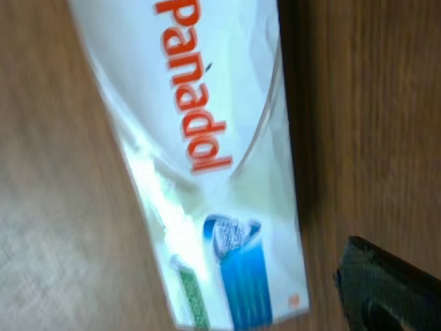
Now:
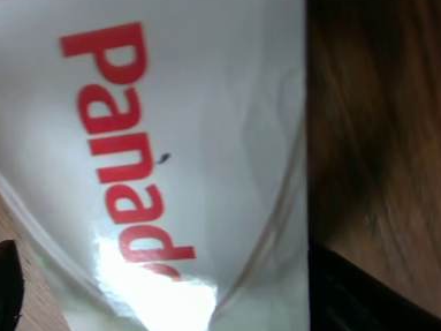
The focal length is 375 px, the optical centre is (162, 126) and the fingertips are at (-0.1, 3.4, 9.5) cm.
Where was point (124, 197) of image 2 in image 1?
[186, 92]
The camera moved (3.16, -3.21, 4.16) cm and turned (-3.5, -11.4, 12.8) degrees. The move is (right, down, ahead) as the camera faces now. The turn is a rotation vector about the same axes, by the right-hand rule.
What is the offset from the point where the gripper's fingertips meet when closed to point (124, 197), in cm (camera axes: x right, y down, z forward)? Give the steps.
Match in image 1: (186, 92)
Lens distortion: small
Corrected for the turn = (186, 92) rotated by (3.5, 11.4, -12.8) degrees = (252, 54)
Disparity in y = 54 - 197 = -143 px
Pixels from centre = 54 - 126 = -72 px
Depth = (focal length * move down - pixels from centre * move ahead) / disparity = (375 * (-3.21) - (-72) * 4.16) / (-143) = (-1203.75 - (-299.52)) / (-143) = -904.23 / (-143) = 6.3 cm
Right of the camera = (x - centre x) * depth / focal length = (124 - 162) * 6.3 / 375 = -0.6 cm
Down from the camera = (y - centre y) * depth / focal length = (197 - 126) * 6.3 / 375 = 1.2 cm
Offset = (right, down, depth) - fingertips = (-0.6, 1.2, 6.3) - (-0.1, 3.4, 9.5) = (-0.5, -2.2, -3.2) cm
Between the fingers? no
